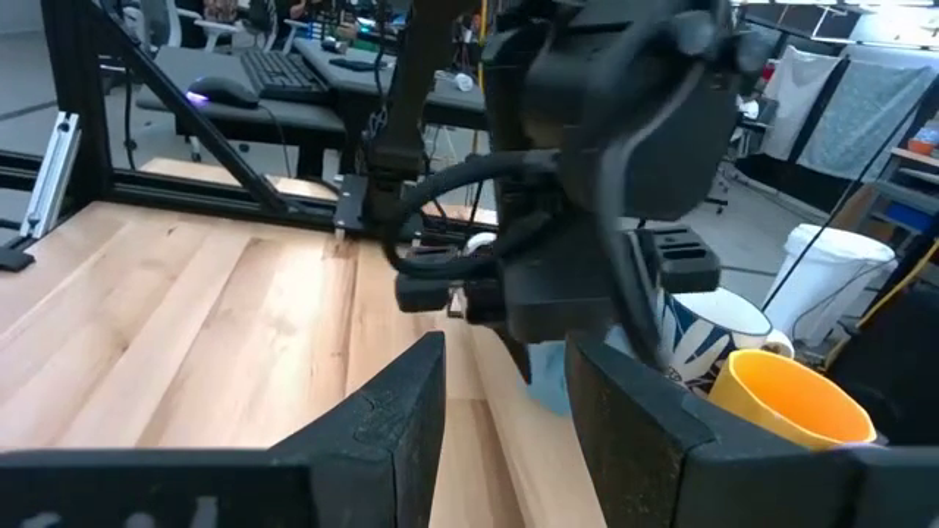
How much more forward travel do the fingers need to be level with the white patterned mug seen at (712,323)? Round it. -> 0.22 meters
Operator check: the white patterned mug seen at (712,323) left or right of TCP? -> right
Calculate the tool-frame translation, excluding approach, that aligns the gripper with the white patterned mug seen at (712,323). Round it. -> 0.17 meters to the right, 0.11 meters down
